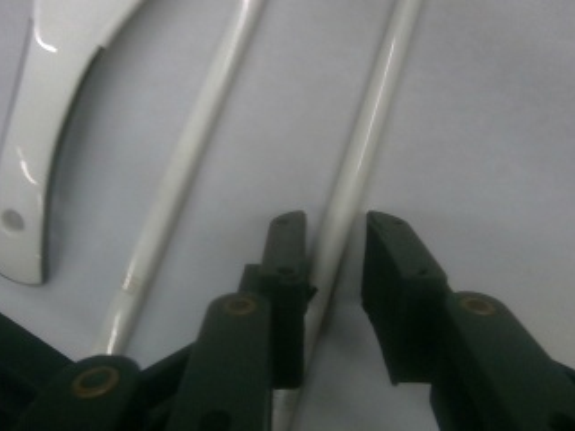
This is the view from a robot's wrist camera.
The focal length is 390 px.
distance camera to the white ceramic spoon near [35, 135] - 10 centimeters
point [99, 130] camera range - 11 centimeters
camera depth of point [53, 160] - 10 centimeters
